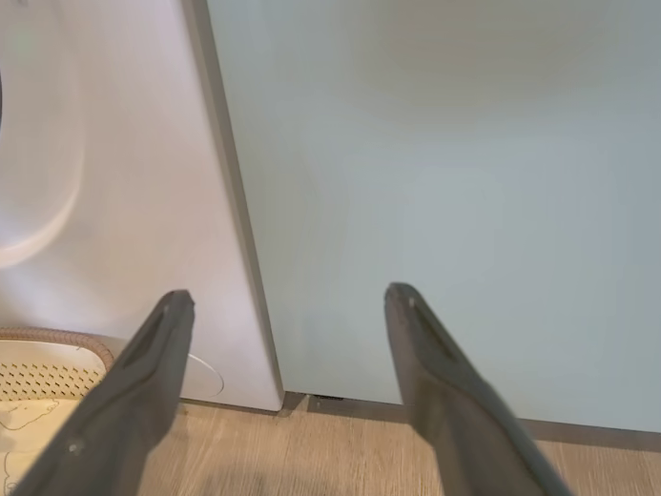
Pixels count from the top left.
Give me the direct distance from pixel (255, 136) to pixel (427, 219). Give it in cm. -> It comes to 12 centimeters.
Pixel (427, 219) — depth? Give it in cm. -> It's about 29 centimeters away.
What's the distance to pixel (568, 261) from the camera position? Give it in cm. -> Roughly 31 centimeters.
